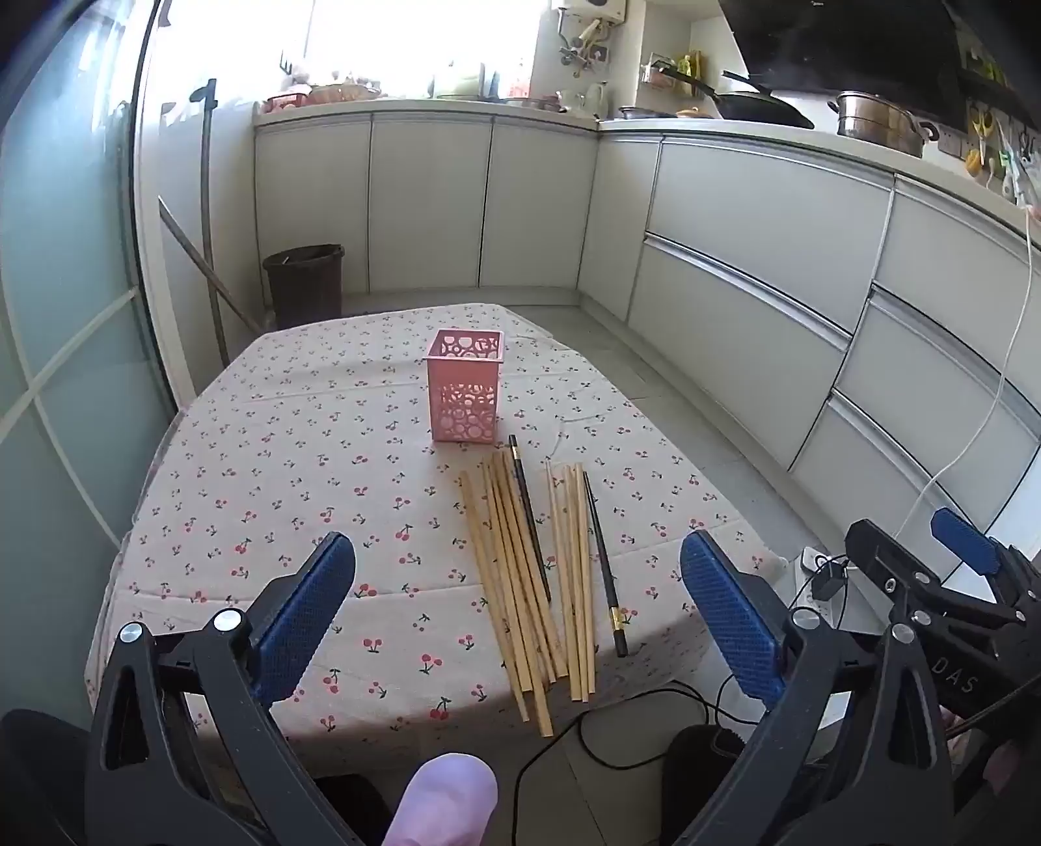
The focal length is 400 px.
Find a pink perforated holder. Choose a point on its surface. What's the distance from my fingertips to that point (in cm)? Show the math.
Where the fingertips would meet: pixel (519, 529), depth ≈ 13.1 cm
Pink perforated holder: pixel (464, 359), depth ≈ 36.8 cm
Ahead = object depth − fingertip depth = 36.8 − 13.1 = 23.7 cm
Right of the fingertips ≈ -5.2 cm
Down from the fingertips ≈ -9.6 cm
Total distance = √(ahead² + right² + down²) = √(23.7² + (-5.2)² + (-9.6)²) = 26.1 cm
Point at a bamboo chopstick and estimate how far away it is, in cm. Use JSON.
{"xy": [464, 477], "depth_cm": 38.6}
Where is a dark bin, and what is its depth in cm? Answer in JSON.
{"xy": [301, 274], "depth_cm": 93.8}
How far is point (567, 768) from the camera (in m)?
0.353
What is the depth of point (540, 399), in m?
0.517
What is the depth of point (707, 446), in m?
0.922
